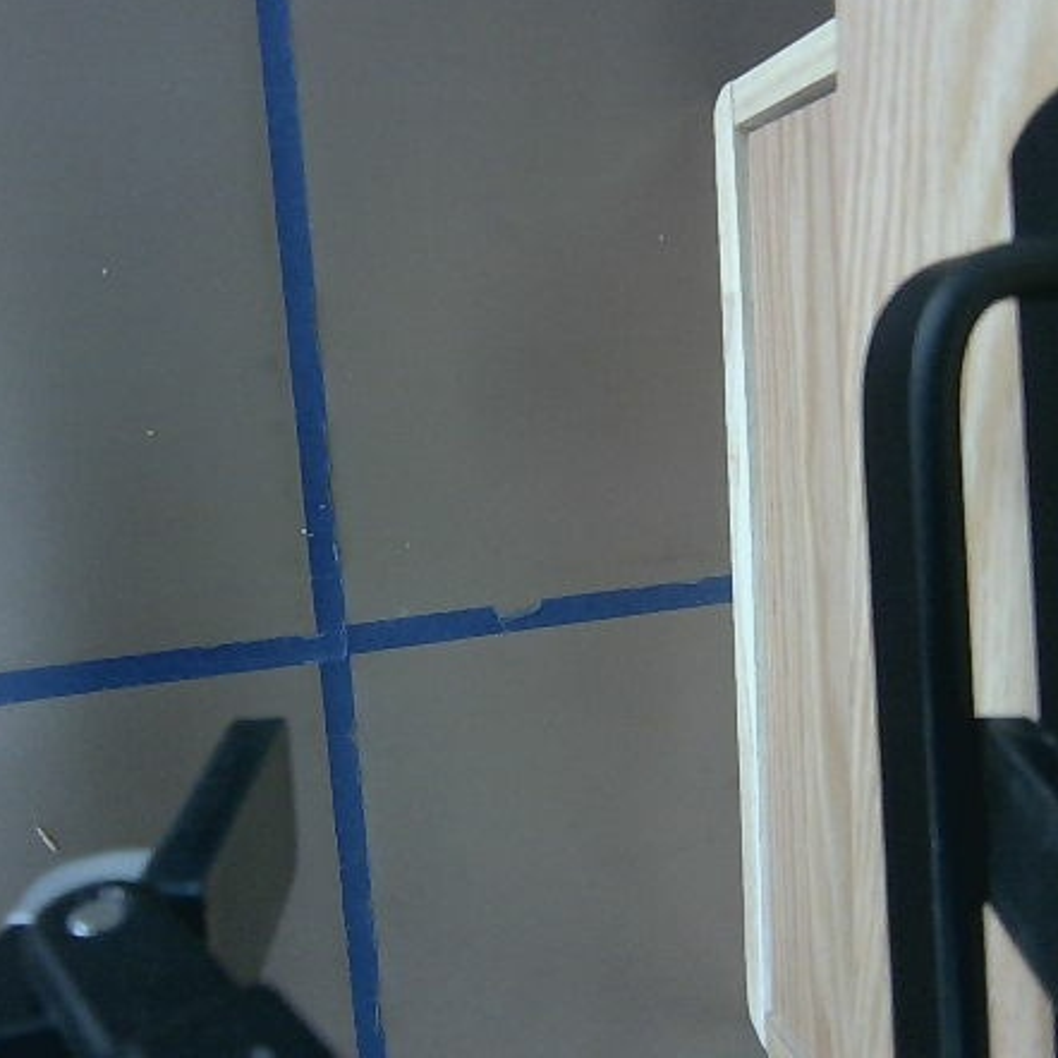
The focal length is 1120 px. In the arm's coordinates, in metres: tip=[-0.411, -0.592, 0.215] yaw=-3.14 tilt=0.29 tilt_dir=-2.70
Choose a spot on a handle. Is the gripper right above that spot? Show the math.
Handle: pixel (932, 628)
Spot straight below the gripper: (422, 547)
Error right in the image ≈ 0.031 m
Error up in the image ≈ 0.022 m (as if seen from straight overhead; perspective puts the point's pixel below the landing spot)
Image right, in the arm's axes = (cos(yaw), sin(yaw)) = (cos(-3.14), sin(-3.14)) = (-1.000, -0.002)
Image up, in the arm's axes = (-sin(yaw), cos(yaw)) = (0.002, -1.000)
Move = error right × image right + error up × image up = 0.031 × (-1.000, -0.002) + 0.022 × (0.002, -1.000) = (-0.031, -0.022) m
New position = tip + move = (-0.411, -0.592) + (-0.031, -0.022) = (-0.442, -0.614) m
Length of the move = √((-0.031)² + (-0.022)²) = 0.038 m
Lined up (within 0.02 m)? 0.038 ≥ 0.02, so no
